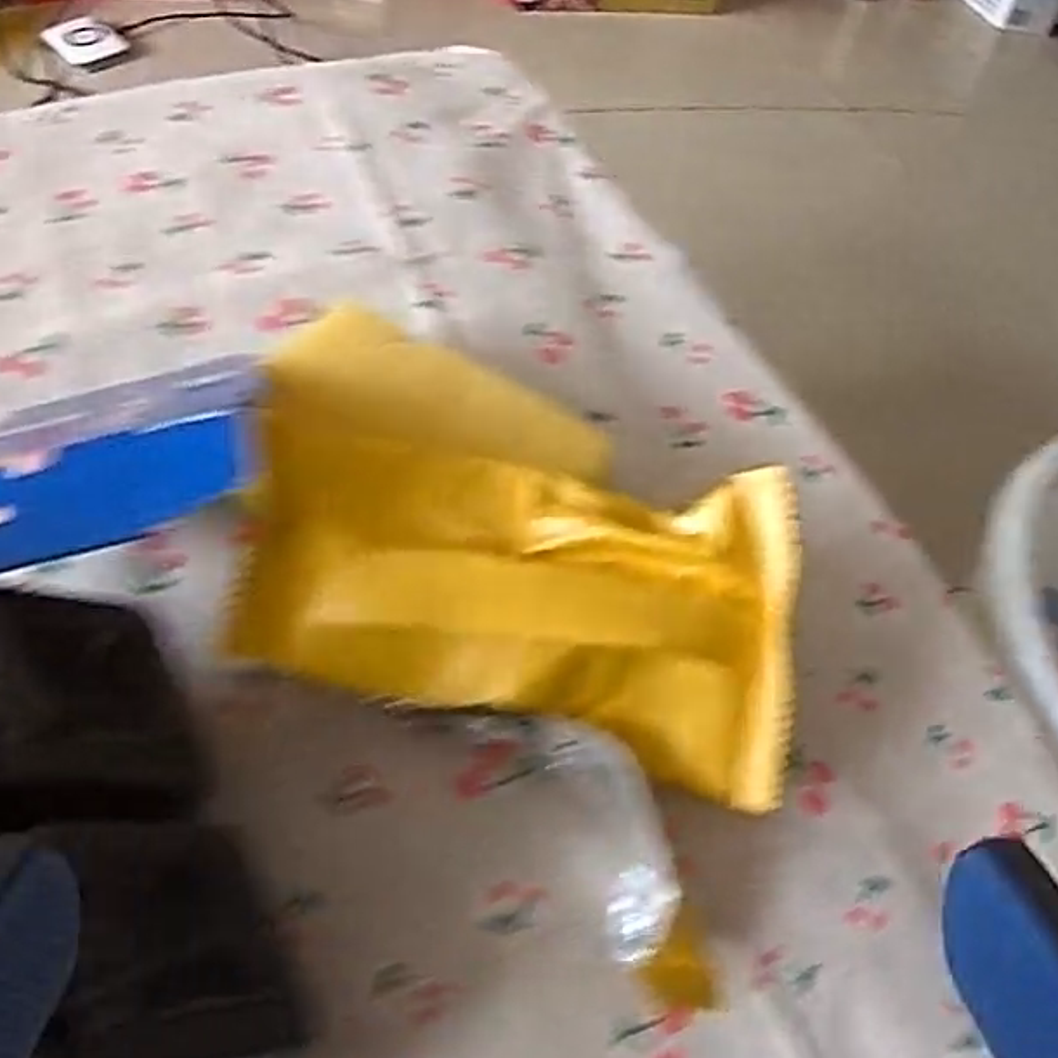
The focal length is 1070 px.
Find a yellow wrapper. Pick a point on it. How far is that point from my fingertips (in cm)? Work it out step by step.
Where the fingertips would meet: at (503, 832), depth ≈ 13.1 cm
Yellow wrapper: at (399, 569), depth ≈ 22.0 cm
Ahead = object depth − fingertip depth = 22.0 − 13.1 = 8.9 cm
Right of the fingertips ≈ -2.2 cm
Down from the fingertips ≈ -3.1 cm
Total distance = √(ahead² + right² + down²) = √(8.9² + (-2.2)² + (-3.1)²) = 9.7 cm
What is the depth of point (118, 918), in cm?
15.6
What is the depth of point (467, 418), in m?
0.258
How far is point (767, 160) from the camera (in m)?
1.002
